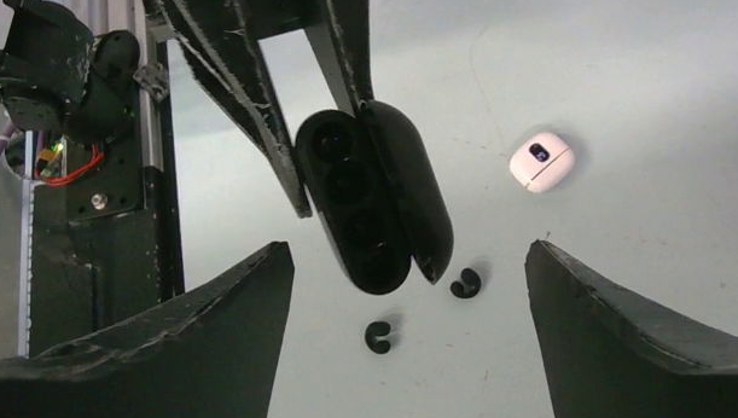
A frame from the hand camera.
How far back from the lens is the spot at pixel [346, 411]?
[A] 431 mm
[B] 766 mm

A

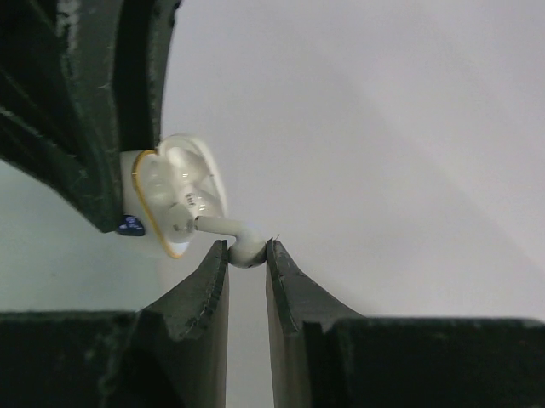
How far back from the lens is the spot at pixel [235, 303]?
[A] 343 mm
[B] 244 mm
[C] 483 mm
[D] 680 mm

D

